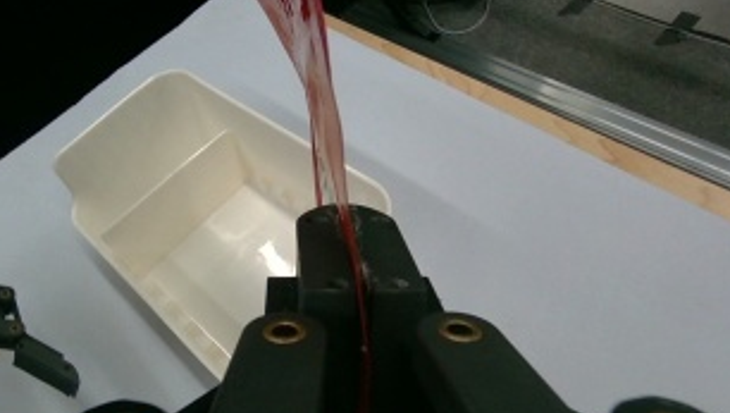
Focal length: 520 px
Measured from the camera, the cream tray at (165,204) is 38.2 centimeters away.
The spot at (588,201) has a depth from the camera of 39.3 centimeters.
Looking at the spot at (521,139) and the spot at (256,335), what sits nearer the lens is the spot at (256,335).
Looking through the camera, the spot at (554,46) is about 146.2 centimeters away.
